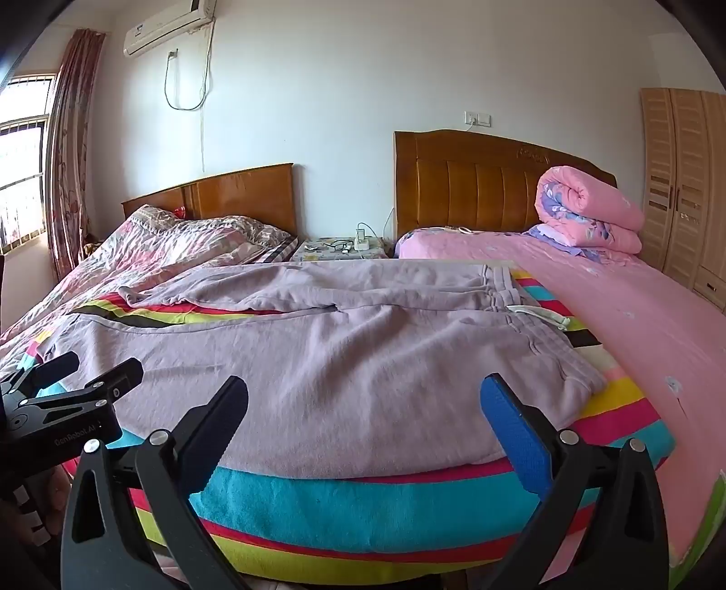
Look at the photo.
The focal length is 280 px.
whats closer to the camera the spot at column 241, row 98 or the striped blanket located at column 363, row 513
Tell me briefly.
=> The striped blanket located at column 363, row 513 is in front.
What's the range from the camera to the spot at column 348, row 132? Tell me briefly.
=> It's 145 centimetres away.
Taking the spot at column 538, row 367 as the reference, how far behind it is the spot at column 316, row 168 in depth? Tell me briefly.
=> By about 127 centimetres.
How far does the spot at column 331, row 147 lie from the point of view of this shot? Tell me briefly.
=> I'd estimate 149 centimetres.
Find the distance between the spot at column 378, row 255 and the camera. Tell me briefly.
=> Estimated at 138 centimetres.
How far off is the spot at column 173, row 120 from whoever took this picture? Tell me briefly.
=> Roughly 132 centimetres.
